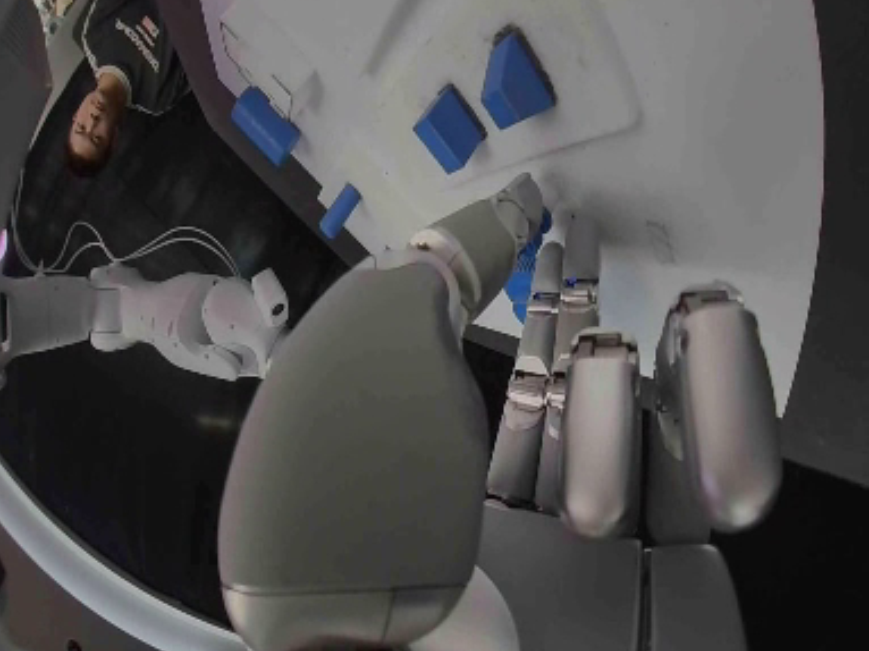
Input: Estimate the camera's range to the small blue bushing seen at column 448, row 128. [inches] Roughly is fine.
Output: 4 in
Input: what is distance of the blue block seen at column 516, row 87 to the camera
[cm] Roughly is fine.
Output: 7 cm
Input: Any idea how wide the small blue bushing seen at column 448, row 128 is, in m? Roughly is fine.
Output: 0.02 m
